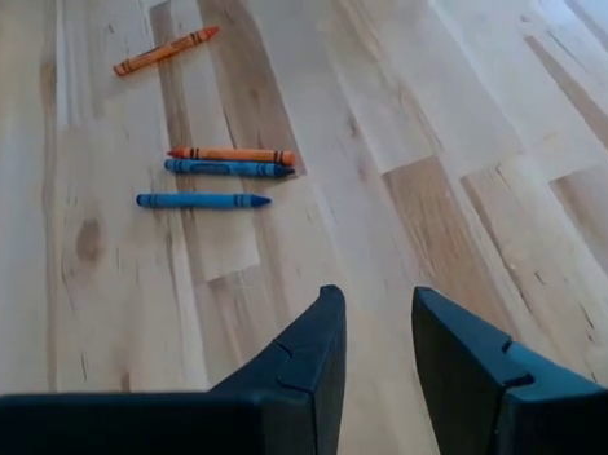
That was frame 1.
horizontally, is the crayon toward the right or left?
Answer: left
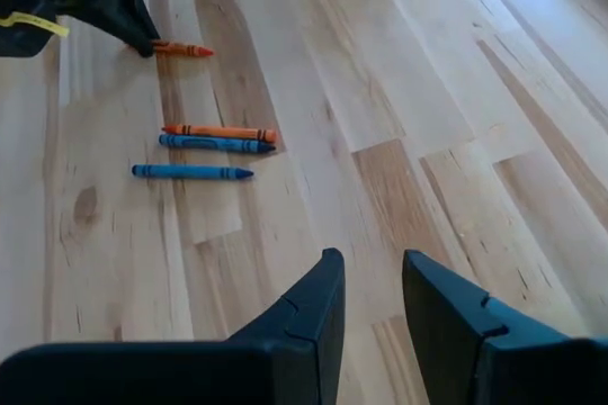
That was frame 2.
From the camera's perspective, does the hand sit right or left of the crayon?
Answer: right
